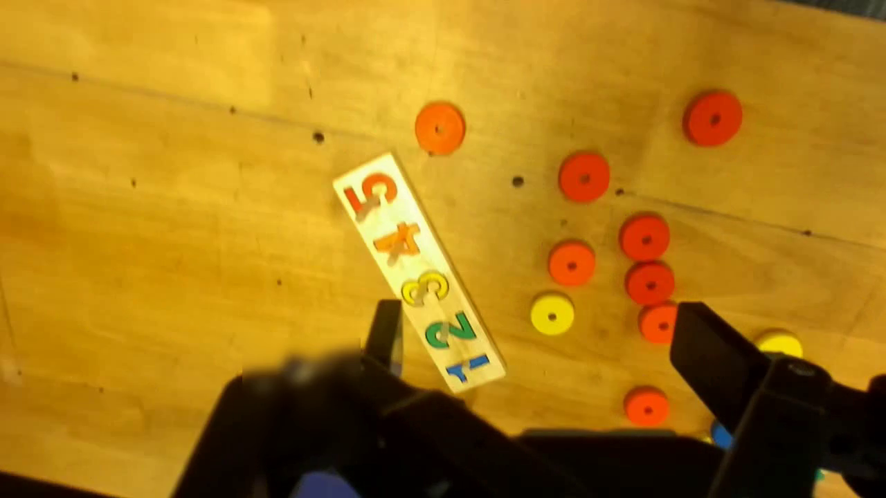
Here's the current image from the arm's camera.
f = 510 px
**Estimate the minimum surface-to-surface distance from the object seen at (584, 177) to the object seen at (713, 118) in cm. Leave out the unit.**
6

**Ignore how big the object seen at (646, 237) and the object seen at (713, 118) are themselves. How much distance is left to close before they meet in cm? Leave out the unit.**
6

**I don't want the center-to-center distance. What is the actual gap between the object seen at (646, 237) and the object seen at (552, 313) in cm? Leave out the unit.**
6

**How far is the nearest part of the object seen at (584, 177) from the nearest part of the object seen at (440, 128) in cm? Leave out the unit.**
8

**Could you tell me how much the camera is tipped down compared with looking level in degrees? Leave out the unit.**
67

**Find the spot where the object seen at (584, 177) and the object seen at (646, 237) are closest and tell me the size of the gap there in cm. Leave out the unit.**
3

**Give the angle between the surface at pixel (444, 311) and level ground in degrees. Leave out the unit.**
1

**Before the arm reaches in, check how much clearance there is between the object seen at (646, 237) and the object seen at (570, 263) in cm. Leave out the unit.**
2

